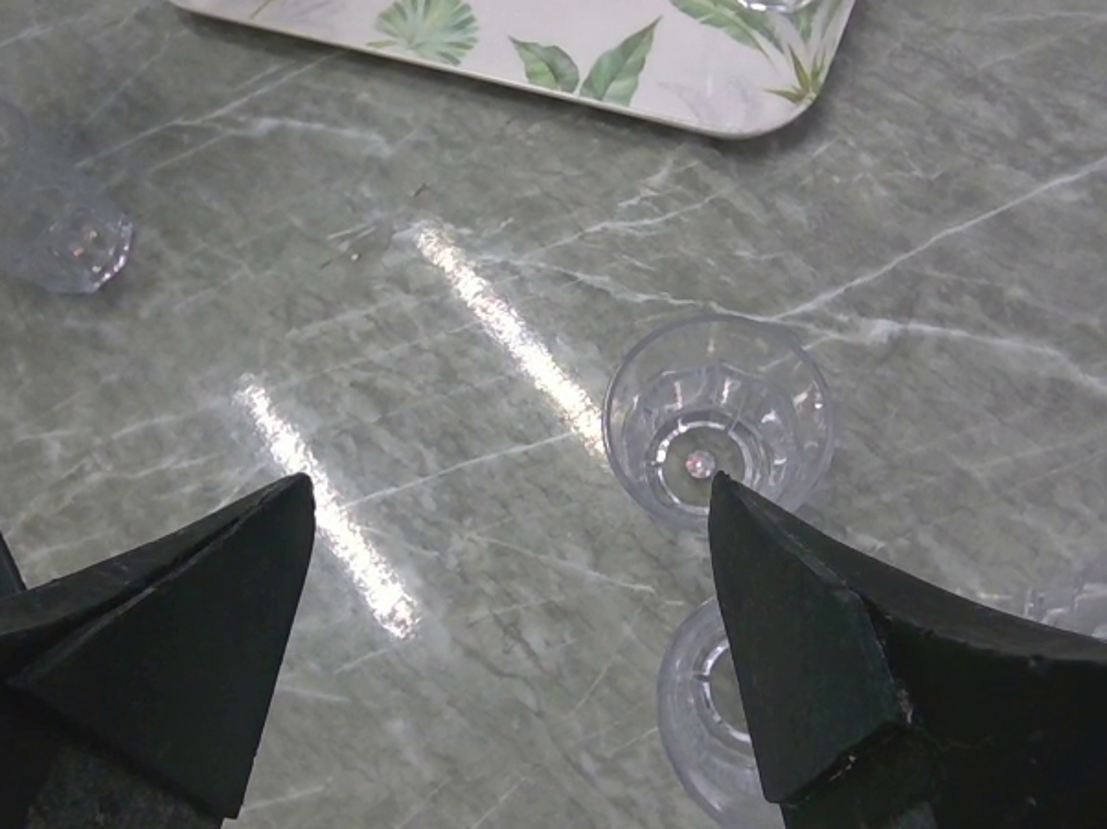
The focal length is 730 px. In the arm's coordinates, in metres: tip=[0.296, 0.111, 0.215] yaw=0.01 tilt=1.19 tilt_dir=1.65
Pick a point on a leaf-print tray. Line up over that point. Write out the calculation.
Leaf-print tray: at (651, 43)
Where the gripper would land: (596, 576)
Gap right in the image ≈ 0.040 m
Gap up in the image ≈ 0.300 m
Image right, in the arm's axes = (cos(yaw), sin(yaw)) = (cos(0.01), sin(0.01)) = (1.000, 0.010)
Image up, in the arm's axes = (-sin(yaw), cos(yaw)) = (-0.010, 1.000)
Move = gap right * image right + gap up * image up = 0.040 * (1.000, 0.010) + 0.300 * (-0.010, 1.000) = (0.037, 0.300) m
Goal = tip + move = (0.296, 0.111) + (0.037, 0.300) = (0.333, 0.411) m
Length of the move = sqrt(0.037^2 + 0.300^2) = 0.302 m
Lined up already (within 0.02 m)? 0.302 >= 0.02, so no
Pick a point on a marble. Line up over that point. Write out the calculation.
Marble: at (398, 271)
Where the gripper would land: (596, 576)
Gap right in the image ≈ -0.108 m
Gap up in the image ≈ 0.169 m
Image right, in the arm's axes = (cos(yaw), sin(yaw)) = (cos(0.01), sin(0.01)) = (1.000, 0.010)
Image up, in the arm's axes = (-sin(yaw), cos(yaw)) = (-0.010, 1.000)
Move = gap right * image right + gap up * image up = -0.108 * (1.000, 0.010) + 0.169 * (-0.010, 1.000) = (-0.110, 0.168) m
Goal = tip + move = (0.296, 0.111) + (-0.110, 0.168) = (0.186, 0.279) m
Length of the move = sqrt((-0.110)^2 + 0.168^2) = 0.201 m
Lined up already (within 0.02 m)? 0.201 >= 0.02, so no
